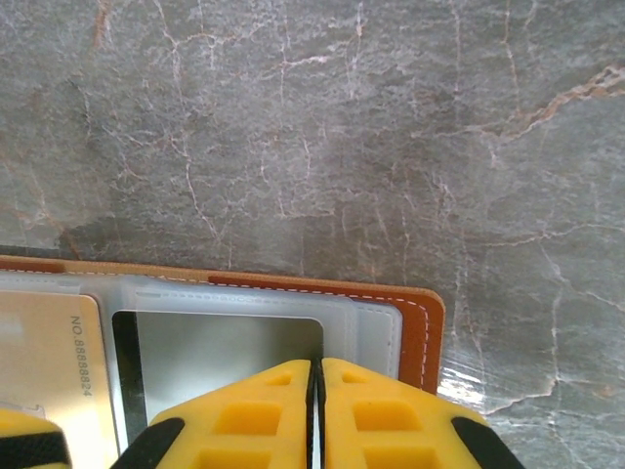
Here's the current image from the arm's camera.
> The surface at (238, 220) is how far from the surface at (421, 393)?
[A] 2.2 inches
[B] 4.7 inches
A
> What's the depth to the surface at (371, 229)?
[A] 5.9 inches
[B] 10.0 inches
[C] 2.1 inches
[D] 3.5 inches
D
> Camera distance of the surface at (443, 221)?
[A] 3.4 inches
[B] 1.6 inches
A
> Which one's nearer, the surface at (289, 445) or the surface at (455, 305)?
[A] the surface at (455, 305)
[B] the surface at (289, 445)
B
> How far away from the viewer does the surface at (238, 220) sit?
[A] 1.9 inches
[B] 3.8 inches
[C] 7.4 inches
B
> How far apart, point to point, are the surface at (455, 305) and the surface at (443, 221)?
[A] 0.4 inches
[B] 0.8 inches
B
> What's the length of the vector from the surface at (543, 357) to the surface at (289, 445)?
[A] 1.3 inches
[B] 5.0 inches
[C] 2.6 inches
C
